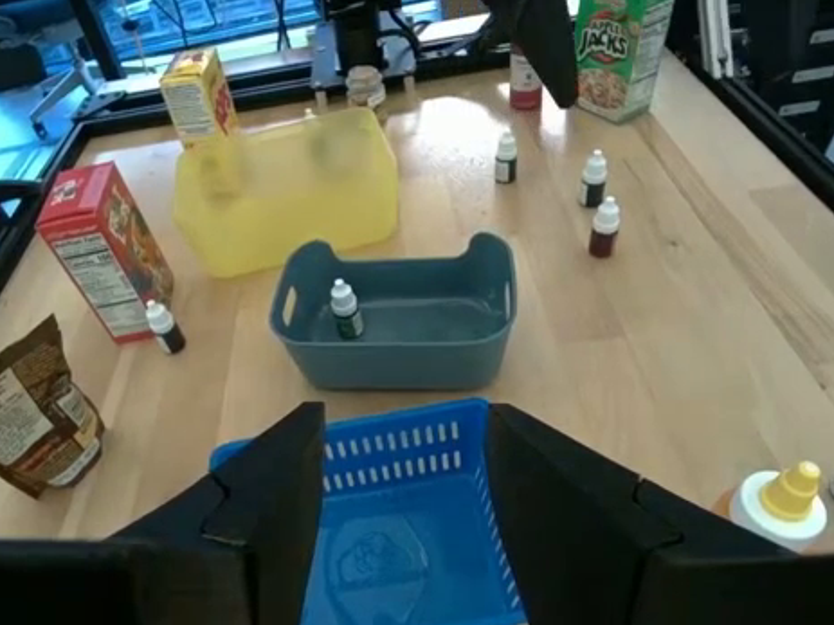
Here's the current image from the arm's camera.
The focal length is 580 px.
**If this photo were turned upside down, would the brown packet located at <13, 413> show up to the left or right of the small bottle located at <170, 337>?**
right

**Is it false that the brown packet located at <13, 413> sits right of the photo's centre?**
yes

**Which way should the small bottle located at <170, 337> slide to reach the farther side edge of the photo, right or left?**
right

